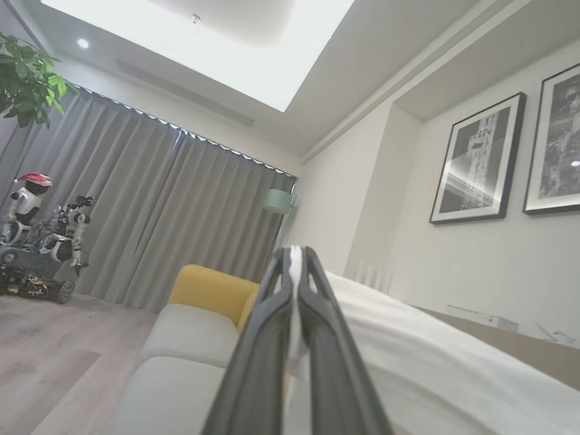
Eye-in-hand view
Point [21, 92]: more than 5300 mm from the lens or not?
No
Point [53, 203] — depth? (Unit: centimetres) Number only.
301.9
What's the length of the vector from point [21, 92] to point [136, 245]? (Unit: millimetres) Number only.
1666
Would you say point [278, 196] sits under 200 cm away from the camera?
No
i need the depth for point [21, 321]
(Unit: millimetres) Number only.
1870
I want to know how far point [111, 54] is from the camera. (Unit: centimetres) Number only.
306.0
